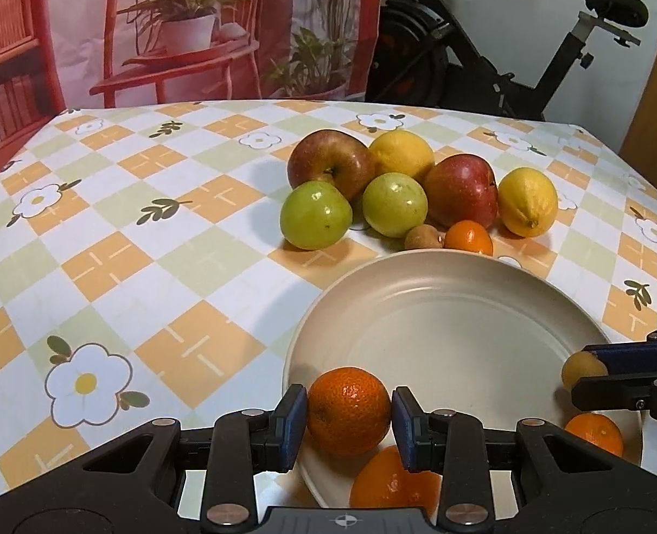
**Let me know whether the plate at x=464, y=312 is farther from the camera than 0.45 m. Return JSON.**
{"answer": false}

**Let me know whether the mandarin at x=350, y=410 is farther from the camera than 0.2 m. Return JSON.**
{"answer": false}

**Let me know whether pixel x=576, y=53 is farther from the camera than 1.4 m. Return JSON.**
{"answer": false}

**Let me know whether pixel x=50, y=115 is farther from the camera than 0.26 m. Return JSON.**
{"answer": true}

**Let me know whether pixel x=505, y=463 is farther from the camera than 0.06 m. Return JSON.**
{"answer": true}

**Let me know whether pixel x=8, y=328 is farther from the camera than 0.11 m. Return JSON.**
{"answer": true}

